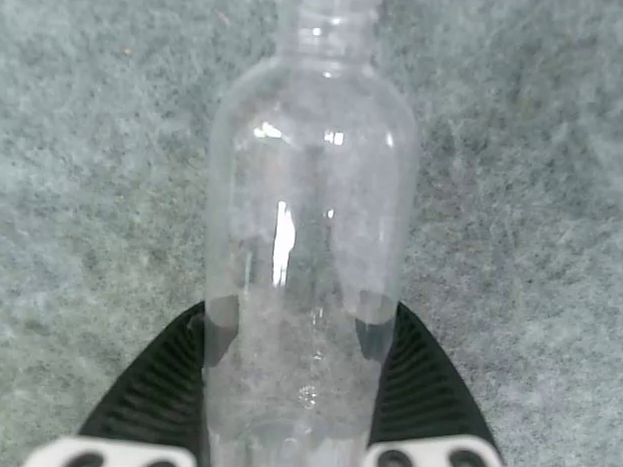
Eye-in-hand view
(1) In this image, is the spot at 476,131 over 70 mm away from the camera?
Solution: yes
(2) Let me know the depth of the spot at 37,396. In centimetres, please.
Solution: 14.7 cm
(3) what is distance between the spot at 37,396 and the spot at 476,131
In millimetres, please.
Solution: 161 mm
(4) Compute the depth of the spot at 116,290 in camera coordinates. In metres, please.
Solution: 0.138 m
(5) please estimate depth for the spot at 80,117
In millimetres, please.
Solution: 125 mm
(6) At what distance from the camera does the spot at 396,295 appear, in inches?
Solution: 5.5 in
